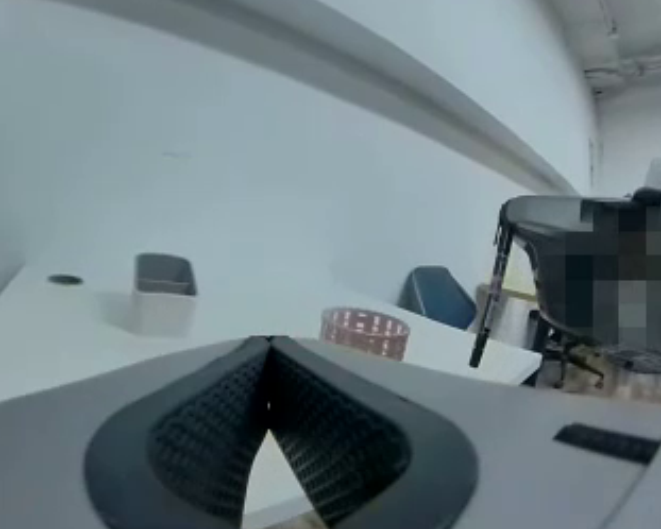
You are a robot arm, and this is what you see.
Operator: Is the distance from the camera to pixel (20, 64) greater than the distance to pixel (504, 66)?
A. No
B. Yes
Robot: A. No
Operator: distance from camera to pixel (445, 260)?
A. 147 centimetres
B. 230 centimetres
Robot: A. 147 centimetres
Operator: Can you tell how far pixel (538, 207) is from the camera?
A. 25 centimetres
B. 38 centimetres
Robot: A. 25 centimetres
Operator: How much distance separates the camera from pixel (307, 92)?
A. 84 centimetres
B. 45 centimetres
Robot: A. 84 centimetres
Operator: From where the camera sits, does pixel (496, 202) lie nearer than pixel (455, 166)?
A. Yes
B. No
Robot: B. No
Operator: What's the straight distance from pixel (20, 64) over to pixel (445, 260)?
A. 754 centimetres
B. 452 centimetres
C. 271 centimetres
D. 162 centimetres
Robot: D. 162 centimetres
Operator: Any idea how far pixel (455, 166) is from pixel (504, 66)?
A. 38 centimetres
B. 62 centimetres
Robot: B. 62 centimetres
